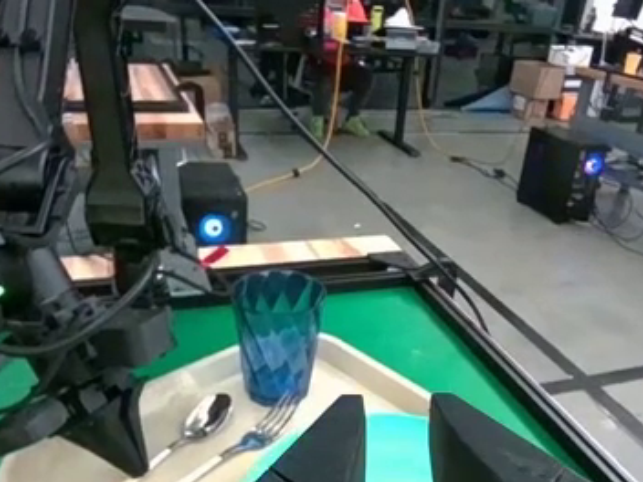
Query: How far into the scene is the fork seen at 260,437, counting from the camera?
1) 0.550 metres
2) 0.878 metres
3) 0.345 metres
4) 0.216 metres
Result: 1
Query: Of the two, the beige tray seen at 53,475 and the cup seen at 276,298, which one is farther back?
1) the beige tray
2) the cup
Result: 2
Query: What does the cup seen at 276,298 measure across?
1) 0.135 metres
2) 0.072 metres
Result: 2
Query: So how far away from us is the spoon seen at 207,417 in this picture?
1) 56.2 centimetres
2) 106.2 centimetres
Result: 1
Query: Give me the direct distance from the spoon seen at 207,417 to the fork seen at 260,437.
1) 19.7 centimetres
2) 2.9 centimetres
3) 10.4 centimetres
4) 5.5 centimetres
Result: 4
